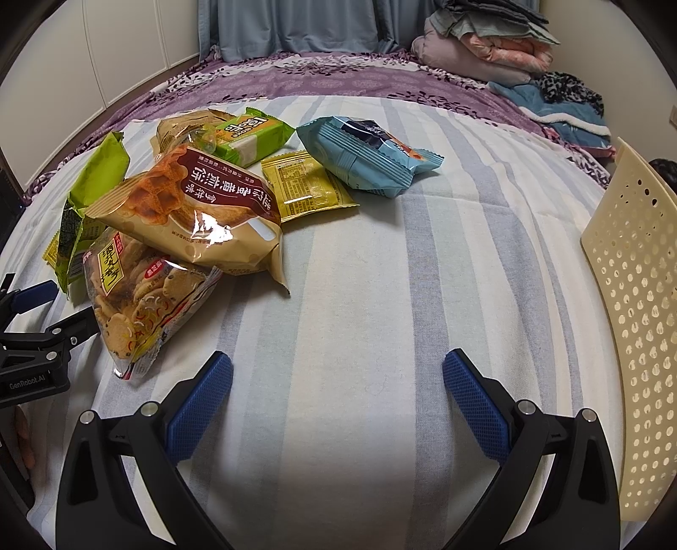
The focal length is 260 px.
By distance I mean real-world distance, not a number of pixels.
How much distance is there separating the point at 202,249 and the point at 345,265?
73 mm

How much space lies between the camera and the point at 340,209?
0.537 feet

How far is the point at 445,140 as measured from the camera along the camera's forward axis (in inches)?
9.49

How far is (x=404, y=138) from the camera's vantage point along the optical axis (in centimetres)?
23.5

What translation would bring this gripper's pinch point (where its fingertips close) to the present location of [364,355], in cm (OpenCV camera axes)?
(1.1, -0.3, -1.8)

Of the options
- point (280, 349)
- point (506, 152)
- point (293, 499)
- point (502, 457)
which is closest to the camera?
point (502, 457)

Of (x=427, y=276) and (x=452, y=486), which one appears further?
(x=427, y=276)

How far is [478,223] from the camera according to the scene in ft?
0.518

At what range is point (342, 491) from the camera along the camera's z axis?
0.078m

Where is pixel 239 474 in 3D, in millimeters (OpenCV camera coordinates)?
(-40, 80, 79)

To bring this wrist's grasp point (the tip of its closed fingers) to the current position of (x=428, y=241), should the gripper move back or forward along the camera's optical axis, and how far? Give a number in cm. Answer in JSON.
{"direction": "forward", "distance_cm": 1.9}

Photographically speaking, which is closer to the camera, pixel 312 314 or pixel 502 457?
pixel 502 457

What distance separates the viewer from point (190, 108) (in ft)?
1.769

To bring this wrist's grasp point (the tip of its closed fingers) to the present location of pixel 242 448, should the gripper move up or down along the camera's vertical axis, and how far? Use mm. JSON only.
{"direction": "down", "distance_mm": 34}

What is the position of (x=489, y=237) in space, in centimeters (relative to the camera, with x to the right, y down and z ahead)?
(10.1, -2.7, 15.1)

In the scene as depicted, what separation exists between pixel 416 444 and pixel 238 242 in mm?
115

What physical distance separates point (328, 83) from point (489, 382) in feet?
2.599

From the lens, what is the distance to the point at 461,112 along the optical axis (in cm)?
53.6

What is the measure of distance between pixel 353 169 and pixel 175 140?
17.9 centimetres

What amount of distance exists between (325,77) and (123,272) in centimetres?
83.7

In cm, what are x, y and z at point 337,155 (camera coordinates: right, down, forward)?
(0.0, -7.5, 14.5)

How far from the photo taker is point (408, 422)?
94 mm

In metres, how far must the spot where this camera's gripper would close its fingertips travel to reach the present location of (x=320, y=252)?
0.054

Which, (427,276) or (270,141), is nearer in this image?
(427,276)

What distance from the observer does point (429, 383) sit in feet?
0.338

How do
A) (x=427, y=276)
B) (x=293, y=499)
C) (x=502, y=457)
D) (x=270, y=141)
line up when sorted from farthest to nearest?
(x=270, y=141), (x=427, y=276), (x=293, y=499), (x=502, y=457)

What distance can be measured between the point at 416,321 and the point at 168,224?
12.2cm
